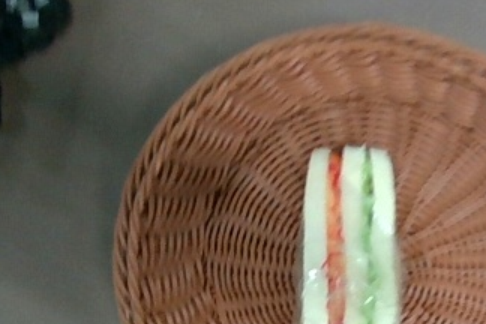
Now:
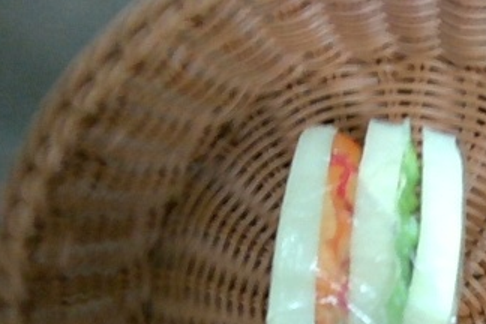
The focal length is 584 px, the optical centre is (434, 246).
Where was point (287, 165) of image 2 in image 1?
[292, 165]
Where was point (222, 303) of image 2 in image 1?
[251, 254]
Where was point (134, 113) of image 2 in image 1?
[201, 137]
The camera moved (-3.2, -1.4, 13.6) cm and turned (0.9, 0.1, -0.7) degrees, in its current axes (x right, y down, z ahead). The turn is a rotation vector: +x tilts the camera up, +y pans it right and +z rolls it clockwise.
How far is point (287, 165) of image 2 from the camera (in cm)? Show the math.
Same point in image 1: (292, 165)
Lens distortion: small
Corrected for the turn = (292, 165) rotated by (-0.9, -0.1, 0.7) degrees = (292, 173)
Disparity in y = 173 - 165 = 8 px, too small to triangulate
Depth: about 23.0 cm
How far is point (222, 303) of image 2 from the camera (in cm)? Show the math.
Same point in image 1: (251, 254)
Lens distortion: small
Corrected for the turn = (251, 254) rotated by (-0.9, -0.1, 0.7) degrees = (250, 261)
Disparity in y = 261 - 303 = -42 px
Pixels from centre = 261 - 246 = 15 px
Depth = (focal length * move down - pixels from centre * move ahead) / disparity = (584 * (-1.4) - 15 * 13.6) / (-42) = (-817.6 - 204) / (-42) = -1021.6 / (-42) = 24.3 cm
